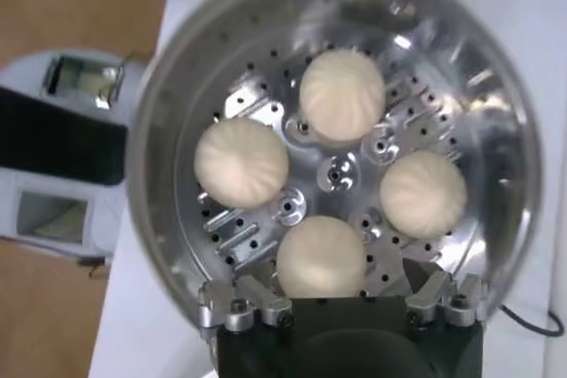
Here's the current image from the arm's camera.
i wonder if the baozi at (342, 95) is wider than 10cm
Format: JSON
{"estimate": false}
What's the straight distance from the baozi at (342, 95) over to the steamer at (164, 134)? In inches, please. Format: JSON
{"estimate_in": 5.6}
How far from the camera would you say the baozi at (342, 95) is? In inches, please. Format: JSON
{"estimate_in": 10.6}
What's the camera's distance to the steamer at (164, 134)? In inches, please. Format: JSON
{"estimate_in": 10.4}
